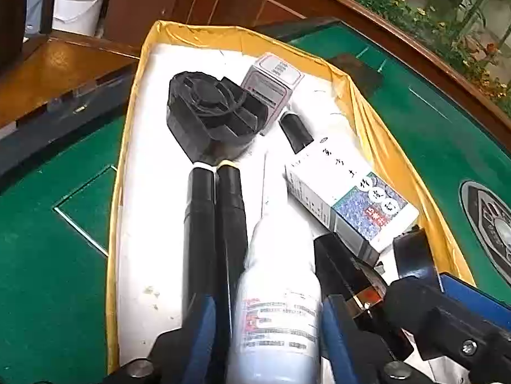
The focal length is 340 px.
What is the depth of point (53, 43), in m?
0.639
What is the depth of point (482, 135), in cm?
63.0
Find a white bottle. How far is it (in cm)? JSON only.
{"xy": [274, 349], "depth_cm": 10.5}
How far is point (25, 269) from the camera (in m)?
0.126
